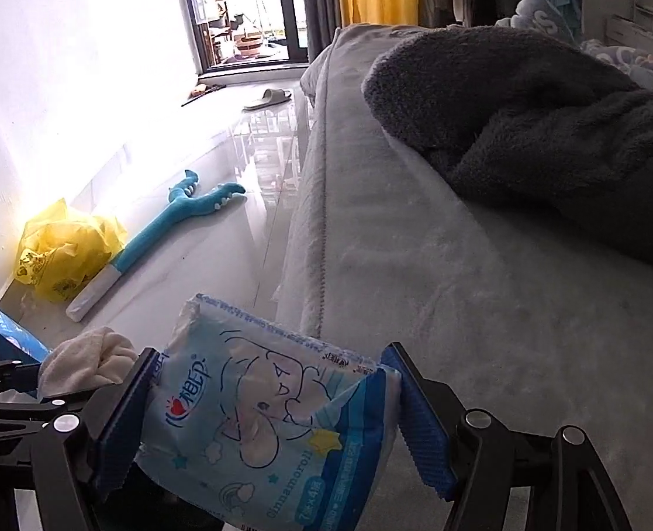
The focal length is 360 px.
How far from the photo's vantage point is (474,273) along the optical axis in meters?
0.234

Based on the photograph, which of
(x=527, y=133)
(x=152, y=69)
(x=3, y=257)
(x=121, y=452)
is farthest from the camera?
(x=152, y=69)

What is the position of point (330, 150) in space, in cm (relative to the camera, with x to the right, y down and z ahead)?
(0.6, -13.2, 39.8)

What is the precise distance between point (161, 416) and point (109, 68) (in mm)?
1537

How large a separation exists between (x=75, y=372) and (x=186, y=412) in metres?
0.136

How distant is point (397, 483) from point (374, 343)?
8.4cm

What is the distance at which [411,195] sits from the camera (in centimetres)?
31.0

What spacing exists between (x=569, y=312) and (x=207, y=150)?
138.2 centimetres

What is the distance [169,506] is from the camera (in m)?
0.454

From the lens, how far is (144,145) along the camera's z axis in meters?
1.425

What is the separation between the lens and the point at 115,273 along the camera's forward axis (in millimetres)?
832

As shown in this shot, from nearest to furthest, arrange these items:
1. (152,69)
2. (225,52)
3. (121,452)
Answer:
1. (121,452)
2. (152,69)
3. (225,52)

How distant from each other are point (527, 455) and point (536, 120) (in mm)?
274

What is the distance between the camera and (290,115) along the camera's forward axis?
4.981ft

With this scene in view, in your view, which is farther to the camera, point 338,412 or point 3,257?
point 3,257

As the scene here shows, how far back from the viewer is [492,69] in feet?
0.845

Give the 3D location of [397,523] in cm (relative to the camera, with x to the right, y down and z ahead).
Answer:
(3.7, 11.6, 13.0)

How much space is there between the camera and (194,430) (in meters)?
0.085

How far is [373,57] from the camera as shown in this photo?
2.072 feet

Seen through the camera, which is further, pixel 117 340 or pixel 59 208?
pixel 59 208

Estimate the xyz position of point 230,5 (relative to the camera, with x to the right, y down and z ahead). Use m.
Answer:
(-0.718, -2.177, 2.351)

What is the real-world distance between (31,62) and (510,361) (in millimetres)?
1292
